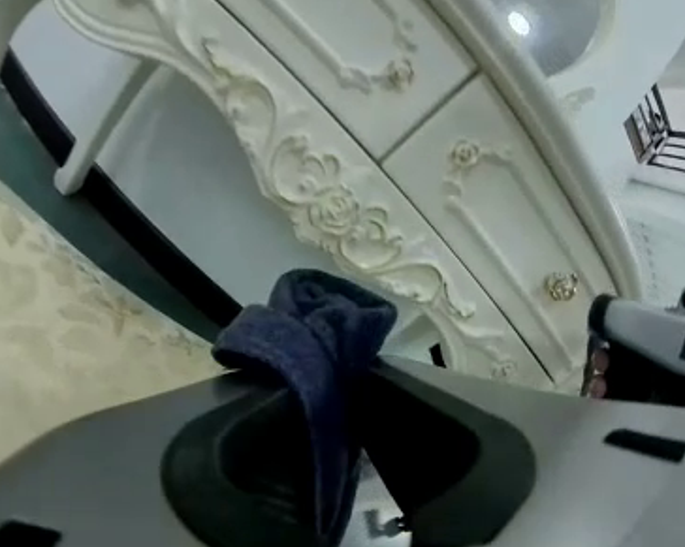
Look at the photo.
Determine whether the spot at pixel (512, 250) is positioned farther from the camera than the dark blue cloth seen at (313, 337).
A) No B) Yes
B)
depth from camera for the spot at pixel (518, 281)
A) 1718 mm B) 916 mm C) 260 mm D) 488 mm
C)
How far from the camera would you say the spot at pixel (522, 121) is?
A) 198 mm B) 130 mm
A)
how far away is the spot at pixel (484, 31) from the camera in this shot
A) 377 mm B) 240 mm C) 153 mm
C)
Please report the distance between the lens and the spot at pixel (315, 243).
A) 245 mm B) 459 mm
A)
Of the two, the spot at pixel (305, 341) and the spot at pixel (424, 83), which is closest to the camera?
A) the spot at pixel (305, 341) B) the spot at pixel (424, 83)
A)
